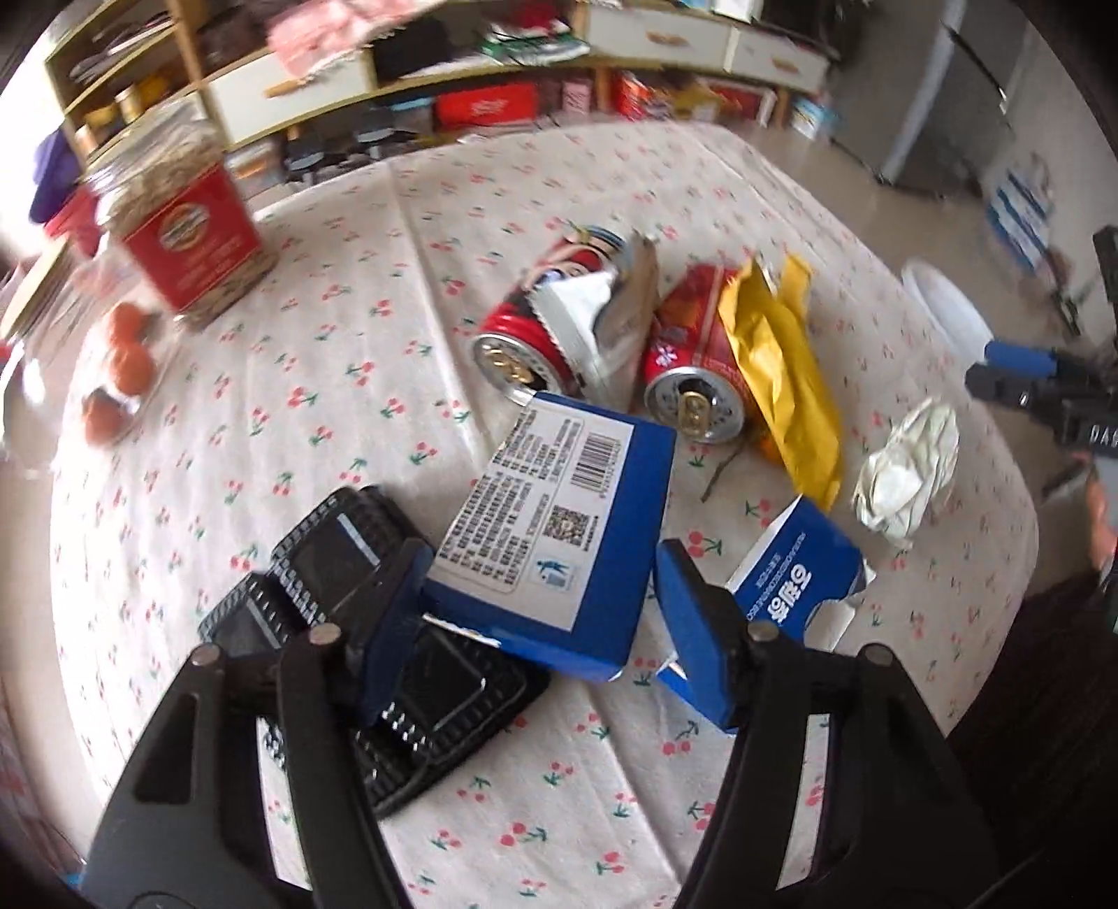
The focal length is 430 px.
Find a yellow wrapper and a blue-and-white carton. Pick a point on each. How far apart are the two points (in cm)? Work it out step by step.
Yellow wrapper: at (766, 326), depth ≈ 15.4 cm
Blue-and-white carton: at (541, 566), depth ≈ 10.8 cm
Offset across the image ≈ 12.1 cm
Depth offset = 15.4 - 10.8 = 4.6 cm
Straight-line distance = √(offset across the image² + depth offset²) = √(12.1² + 4.6²) = 12.9 cm
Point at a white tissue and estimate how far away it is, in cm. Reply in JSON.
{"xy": [906, 477], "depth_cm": 14.1}
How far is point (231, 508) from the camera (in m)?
0.18
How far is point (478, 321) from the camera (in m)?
0.23
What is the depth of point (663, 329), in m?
0.20
